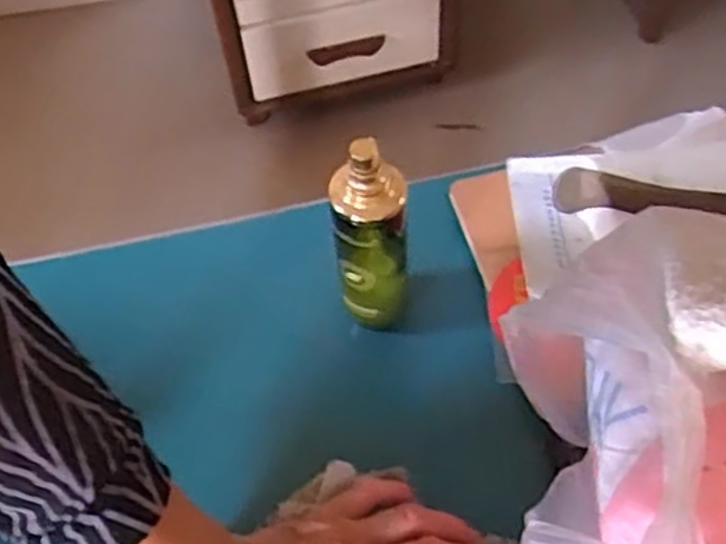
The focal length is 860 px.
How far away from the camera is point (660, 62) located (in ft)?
5.320

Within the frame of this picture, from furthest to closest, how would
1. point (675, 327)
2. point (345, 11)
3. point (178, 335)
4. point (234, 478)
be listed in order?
1. point (345, 11)
2. point (178, 335)
3. point (234, 478)
4. point (675, 327)

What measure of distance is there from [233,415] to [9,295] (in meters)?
0.225

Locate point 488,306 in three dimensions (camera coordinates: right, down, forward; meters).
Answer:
(0.084, 0.023, 0.576)

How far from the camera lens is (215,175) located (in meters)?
1.598

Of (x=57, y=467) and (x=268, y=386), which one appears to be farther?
(x=268, y=386)

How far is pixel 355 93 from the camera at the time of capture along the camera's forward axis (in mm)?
1524

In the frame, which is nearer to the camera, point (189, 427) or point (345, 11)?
point (189, 427)

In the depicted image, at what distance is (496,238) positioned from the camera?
1.929 ft

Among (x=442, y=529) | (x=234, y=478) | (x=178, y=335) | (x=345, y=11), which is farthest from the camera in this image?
(x=345, y=11)

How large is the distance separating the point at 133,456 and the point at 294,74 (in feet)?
3.599

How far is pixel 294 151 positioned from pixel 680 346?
4.415 feet

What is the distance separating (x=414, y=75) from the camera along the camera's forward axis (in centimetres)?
153.2

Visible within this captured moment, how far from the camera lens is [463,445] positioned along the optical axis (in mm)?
526

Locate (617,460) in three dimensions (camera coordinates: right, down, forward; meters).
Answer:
(0.079, 0.058, 0.269)

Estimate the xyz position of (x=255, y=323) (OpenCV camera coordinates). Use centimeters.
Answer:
(-7.5, 3.5, 60.1)

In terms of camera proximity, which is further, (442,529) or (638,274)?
(442,529)

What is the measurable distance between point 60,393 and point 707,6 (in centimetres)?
171.5

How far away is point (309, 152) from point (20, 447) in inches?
47.39

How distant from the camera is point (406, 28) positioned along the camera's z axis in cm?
140.1

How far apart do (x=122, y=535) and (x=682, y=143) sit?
1.432 feet

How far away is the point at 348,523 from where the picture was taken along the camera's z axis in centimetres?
47.5

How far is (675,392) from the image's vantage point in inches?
9.55
